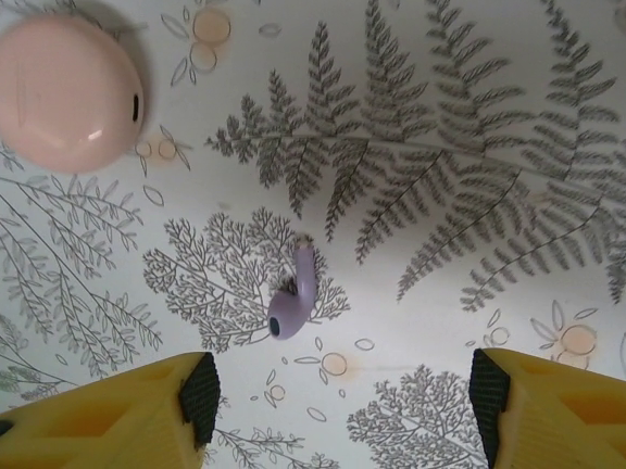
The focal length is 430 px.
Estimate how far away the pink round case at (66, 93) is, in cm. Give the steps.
Physical size ≈ 4.9 cm
Edges: (66, 15), (66, 172)
Apparent size = 172 − 15 = 157 px
Depth = focal length × physical size ÷ apparent size = 430 × 4.9 ÷ 157 = 13.4 cm
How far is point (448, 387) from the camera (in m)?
0.15
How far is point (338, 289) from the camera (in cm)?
14.6
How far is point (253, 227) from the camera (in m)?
0.15
